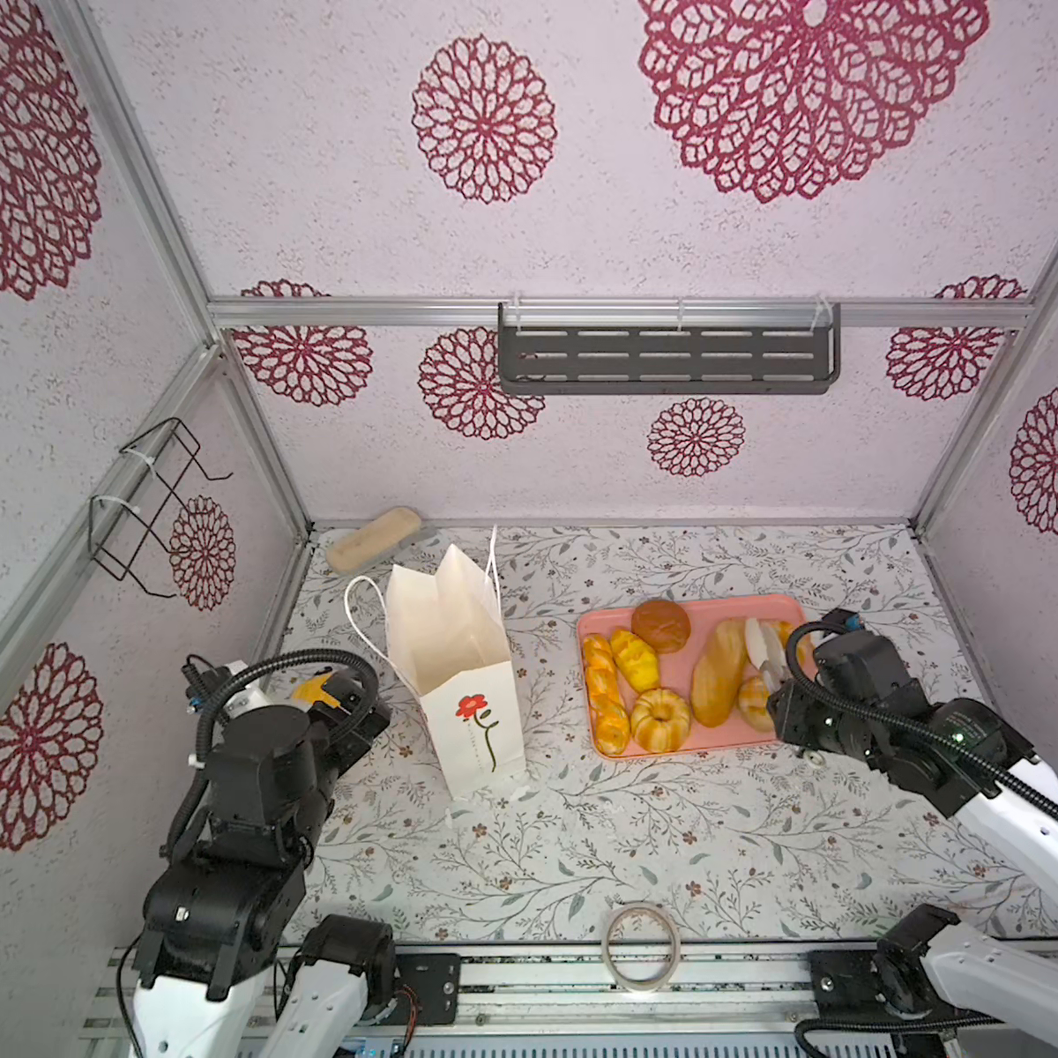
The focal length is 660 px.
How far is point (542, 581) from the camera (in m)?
1.16
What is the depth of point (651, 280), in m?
0.93
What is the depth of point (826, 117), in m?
0.78
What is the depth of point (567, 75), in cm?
74.5
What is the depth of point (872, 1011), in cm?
73.7
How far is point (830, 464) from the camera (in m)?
1.19
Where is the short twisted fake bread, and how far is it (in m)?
(637, 659), 1.006 m
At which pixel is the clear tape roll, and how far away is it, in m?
(674, 930), 0.780 m
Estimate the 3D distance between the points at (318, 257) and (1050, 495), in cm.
109.6
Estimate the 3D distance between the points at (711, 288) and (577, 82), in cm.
31.0
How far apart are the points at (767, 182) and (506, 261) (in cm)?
35.3
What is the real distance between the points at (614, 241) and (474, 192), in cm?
19.0
